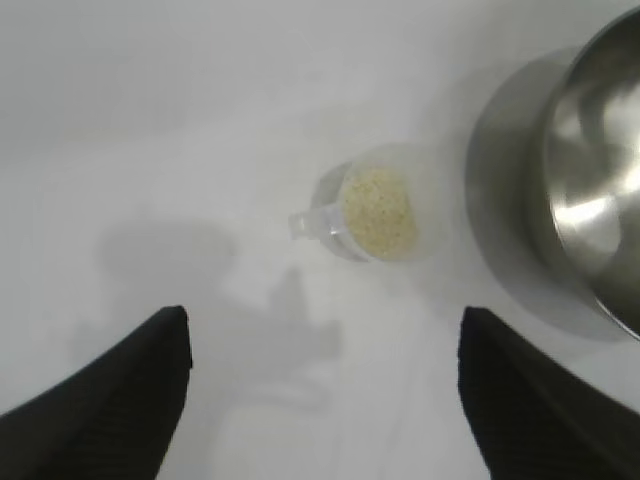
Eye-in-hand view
1. distance camera pixel (181, 343)
Tell me briefly.
Estimated at 115 mm.
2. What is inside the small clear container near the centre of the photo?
A pale yellow, grainy substance
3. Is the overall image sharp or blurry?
Blurry
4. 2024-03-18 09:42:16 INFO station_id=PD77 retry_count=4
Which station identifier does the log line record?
PD77
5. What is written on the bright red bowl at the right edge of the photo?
The round vessel at the right edge is metallic grey rather than bright red, and no writing is visible on it.
6. Between pixel (215, 366) and pixel (521, 39), what's closest to the camera? Tell me briefly.
Pixel (215, 366) is in front.
